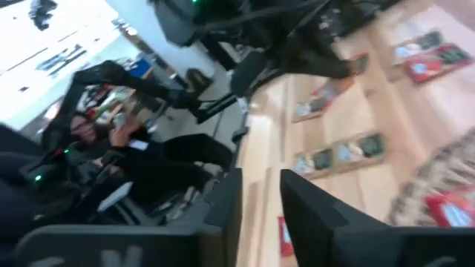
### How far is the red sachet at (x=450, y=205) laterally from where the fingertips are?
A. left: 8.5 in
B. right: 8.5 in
B

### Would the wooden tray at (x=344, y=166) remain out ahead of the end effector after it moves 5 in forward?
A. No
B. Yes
B

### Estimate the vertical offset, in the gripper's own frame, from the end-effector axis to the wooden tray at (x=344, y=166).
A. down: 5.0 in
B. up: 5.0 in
A

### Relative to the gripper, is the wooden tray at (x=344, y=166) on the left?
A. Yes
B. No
B

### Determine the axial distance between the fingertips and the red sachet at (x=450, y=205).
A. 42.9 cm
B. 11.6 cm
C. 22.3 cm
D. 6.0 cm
B

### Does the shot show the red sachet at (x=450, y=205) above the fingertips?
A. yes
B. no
B

